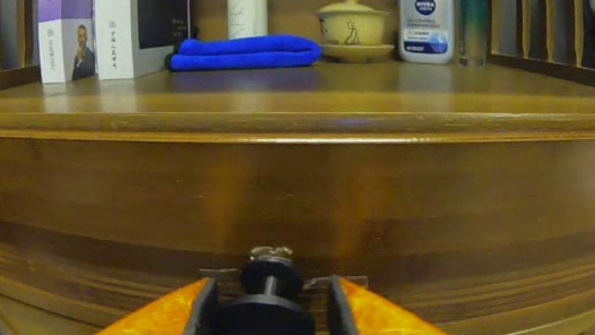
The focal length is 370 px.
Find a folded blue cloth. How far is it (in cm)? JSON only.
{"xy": [243, 52], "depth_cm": 31.8}
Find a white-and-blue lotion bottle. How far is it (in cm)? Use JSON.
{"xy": [425, 14], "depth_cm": 35.3}
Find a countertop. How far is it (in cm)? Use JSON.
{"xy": [287, 104], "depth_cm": 16.0}
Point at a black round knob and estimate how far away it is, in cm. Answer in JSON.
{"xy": [264, 324], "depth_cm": 11.4}
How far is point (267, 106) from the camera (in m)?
0.15
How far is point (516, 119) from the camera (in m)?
0.13
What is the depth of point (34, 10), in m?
0.28
